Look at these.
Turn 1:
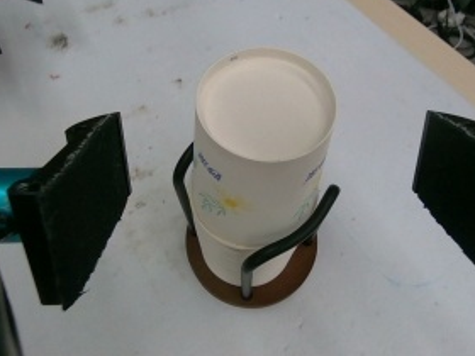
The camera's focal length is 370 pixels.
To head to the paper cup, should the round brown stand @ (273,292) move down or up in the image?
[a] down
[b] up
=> b
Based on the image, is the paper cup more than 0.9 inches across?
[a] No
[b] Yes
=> b
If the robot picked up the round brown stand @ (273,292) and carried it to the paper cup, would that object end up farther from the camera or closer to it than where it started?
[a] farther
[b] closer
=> b
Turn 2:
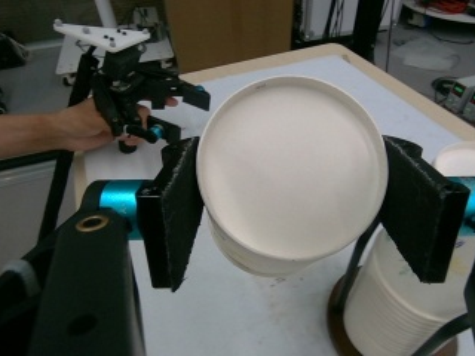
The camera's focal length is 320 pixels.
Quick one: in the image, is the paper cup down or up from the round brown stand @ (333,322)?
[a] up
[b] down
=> a
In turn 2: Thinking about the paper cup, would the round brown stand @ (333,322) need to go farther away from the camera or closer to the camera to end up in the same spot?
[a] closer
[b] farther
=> a
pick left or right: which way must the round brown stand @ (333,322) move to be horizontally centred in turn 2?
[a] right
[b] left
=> b
